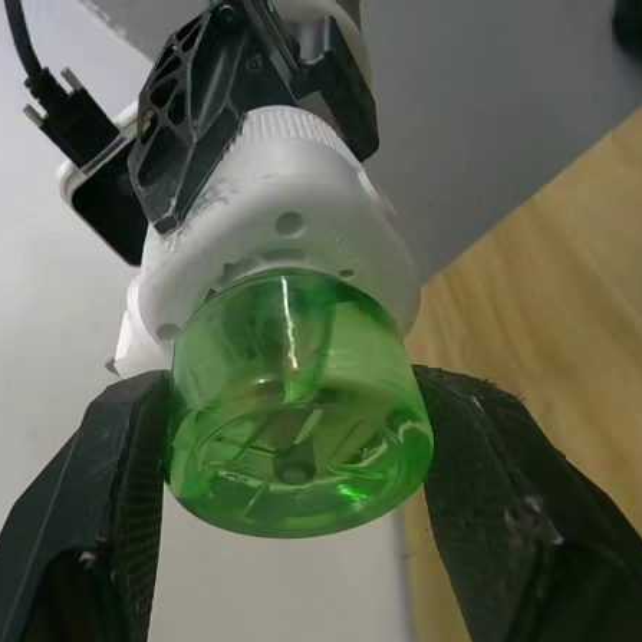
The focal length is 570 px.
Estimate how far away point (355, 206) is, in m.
0.098
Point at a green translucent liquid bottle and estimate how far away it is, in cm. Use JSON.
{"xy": [303, 434], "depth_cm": 8.3}
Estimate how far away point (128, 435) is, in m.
0.074
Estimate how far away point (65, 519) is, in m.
0.063
